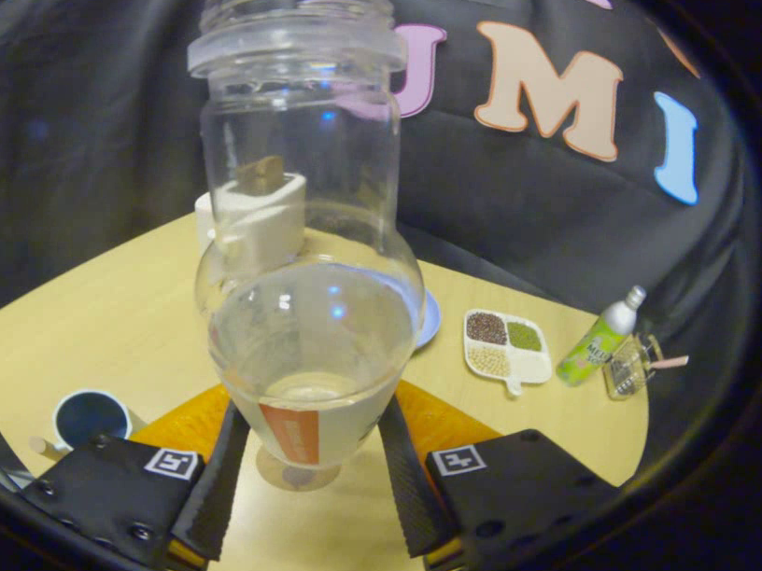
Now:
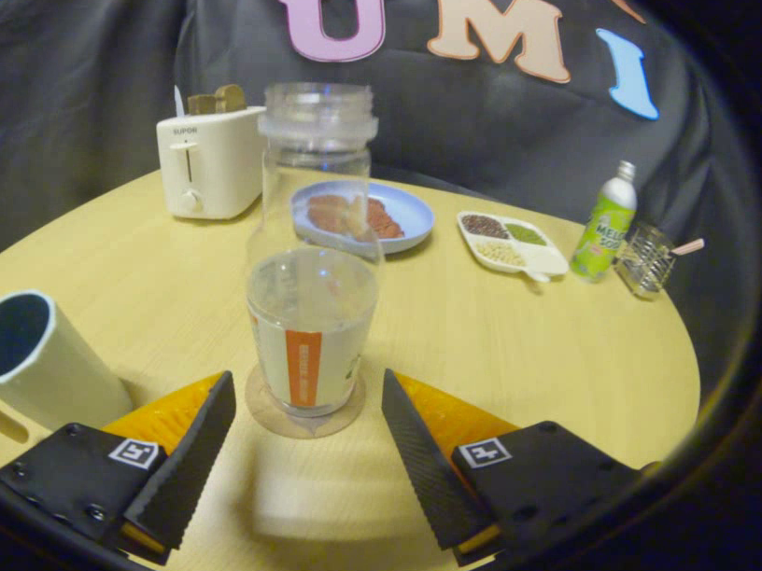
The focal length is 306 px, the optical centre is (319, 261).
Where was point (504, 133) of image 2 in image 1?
[537, 213]
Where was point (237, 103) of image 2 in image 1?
[276, 178]
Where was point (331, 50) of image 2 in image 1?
[377, 107]
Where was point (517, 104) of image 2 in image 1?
[557, 184]
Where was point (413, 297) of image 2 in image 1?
hidden
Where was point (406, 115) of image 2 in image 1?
[442, 182]
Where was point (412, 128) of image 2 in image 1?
[446, 196]
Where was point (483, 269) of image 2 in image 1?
[470, 374]
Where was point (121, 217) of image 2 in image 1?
[160, 271]
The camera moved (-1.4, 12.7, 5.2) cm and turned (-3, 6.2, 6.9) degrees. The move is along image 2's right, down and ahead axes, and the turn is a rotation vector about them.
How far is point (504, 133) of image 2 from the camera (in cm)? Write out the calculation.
Match in image 1: (537, 213)
Lens distortion: too large to triangulate
Depth by eye: about 55.8 cm
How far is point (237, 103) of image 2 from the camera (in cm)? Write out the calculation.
Match in image 1: (276, 178)
Lens distortion: too large to triangulate
Depth by eye: about 41.4 cm
